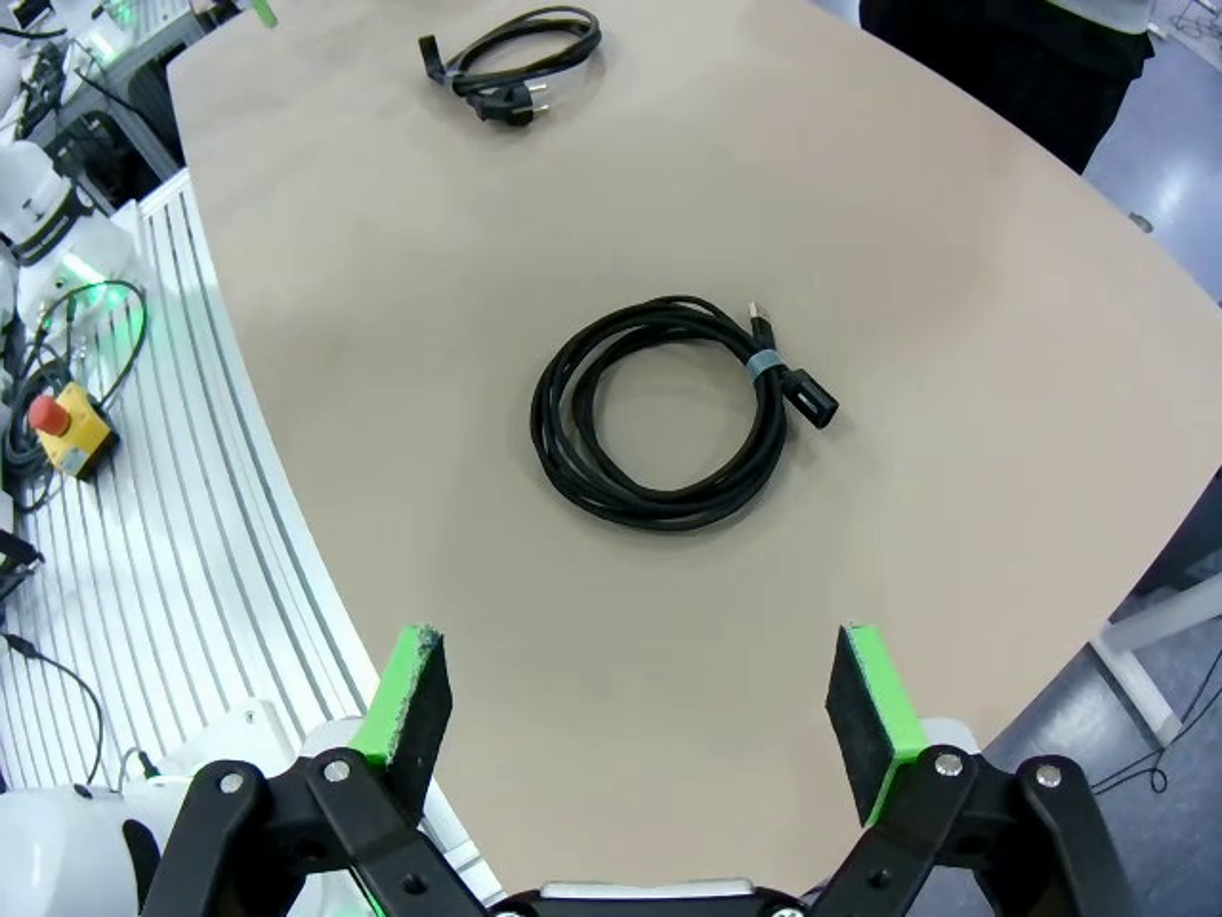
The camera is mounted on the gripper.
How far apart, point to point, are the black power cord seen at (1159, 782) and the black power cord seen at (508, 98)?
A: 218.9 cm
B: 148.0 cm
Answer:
B: 148.0 cm
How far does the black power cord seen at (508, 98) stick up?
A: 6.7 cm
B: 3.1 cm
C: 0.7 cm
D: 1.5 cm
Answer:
B: 3.1 cm
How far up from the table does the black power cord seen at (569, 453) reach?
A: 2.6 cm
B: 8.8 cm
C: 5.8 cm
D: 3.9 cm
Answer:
A: 2.6 cm
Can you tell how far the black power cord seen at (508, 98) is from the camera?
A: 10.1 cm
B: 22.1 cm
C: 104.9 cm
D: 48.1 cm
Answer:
D: 48.1 cm
